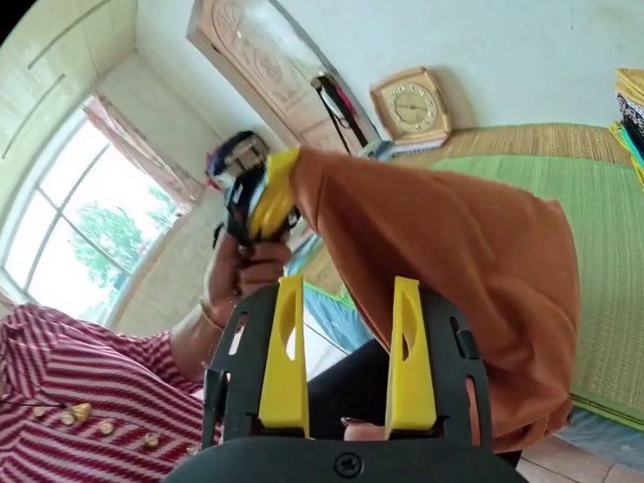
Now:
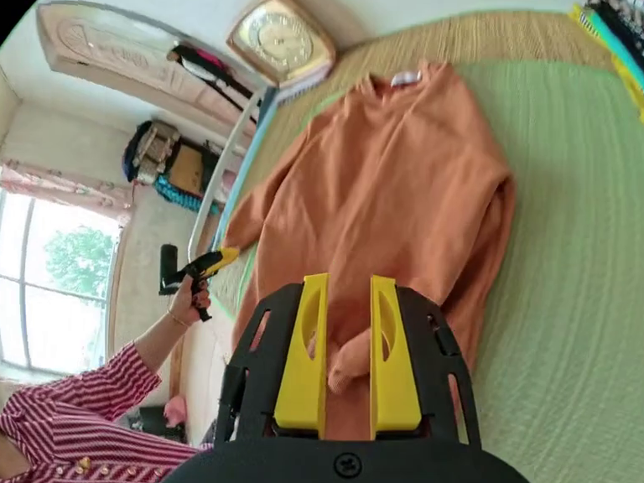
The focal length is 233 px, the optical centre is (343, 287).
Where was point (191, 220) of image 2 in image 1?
hidden
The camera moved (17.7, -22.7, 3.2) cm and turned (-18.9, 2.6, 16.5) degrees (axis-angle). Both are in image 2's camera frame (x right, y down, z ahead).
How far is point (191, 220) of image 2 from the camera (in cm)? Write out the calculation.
In image 1: hidden, so can't triangulate
Estimated depth ≈ 203.3 cm
